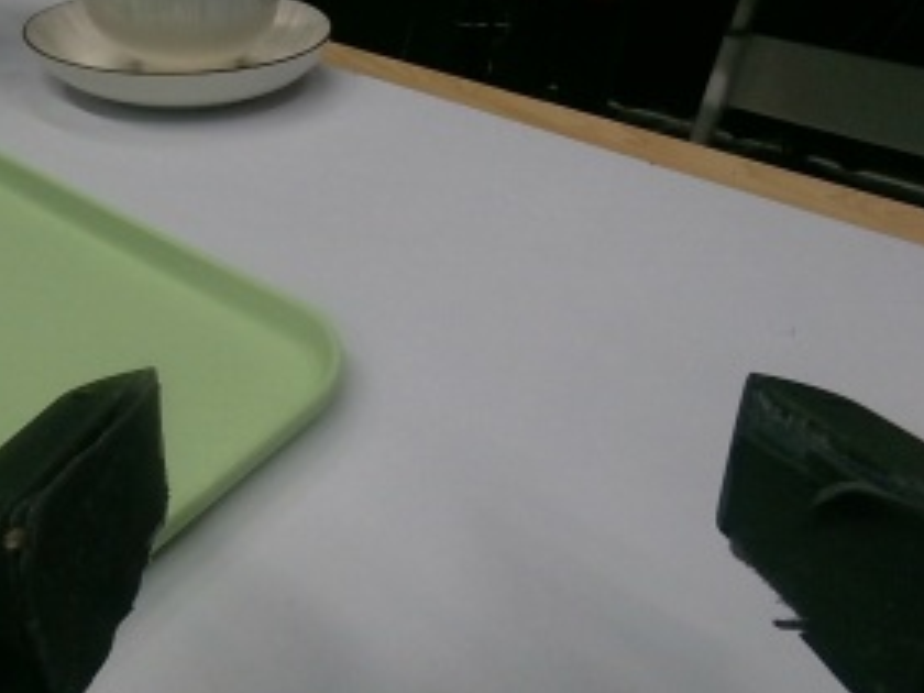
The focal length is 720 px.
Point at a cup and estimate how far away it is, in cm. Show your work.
Pixel: (186, 24)
Edge pixels: (97, 28), (265, 28)
Size in pixels = 265 - 97 = 168 px
Real size ≈ 9.1 cm
Depth = focal length · real size / size in pixels = 720 · 9.1 / 168 = 39.0 cm
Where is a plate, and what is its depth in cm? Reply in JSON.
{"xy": [136, 90], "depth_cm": 37.4}
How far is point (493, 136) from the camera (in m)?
0.398
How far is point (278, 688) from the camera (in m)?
0.162
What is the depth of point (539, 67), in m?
1.944
